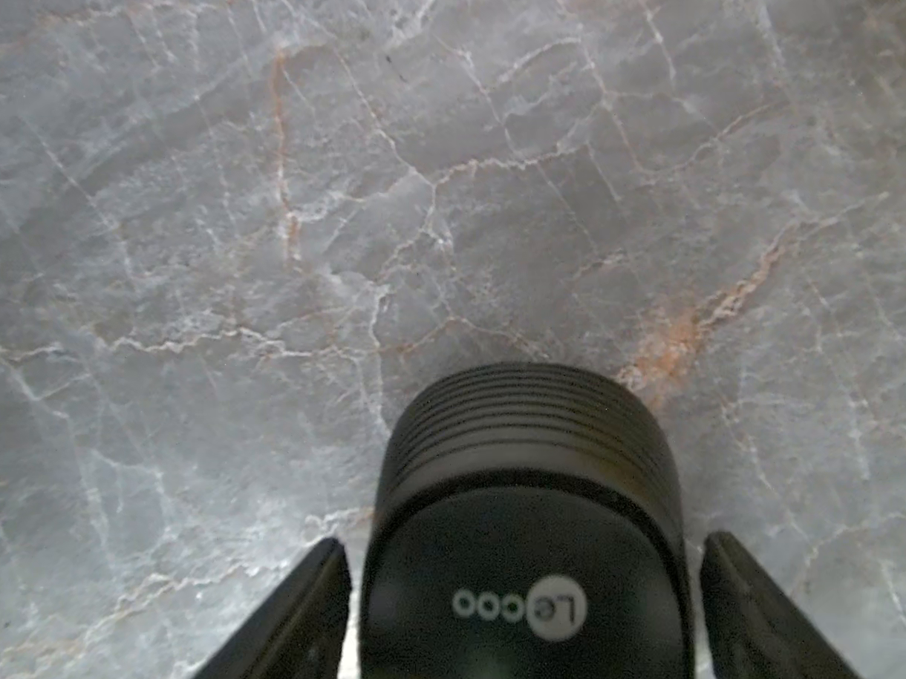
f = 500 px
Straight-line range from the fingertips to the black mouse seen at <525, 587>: 20 millimetres.
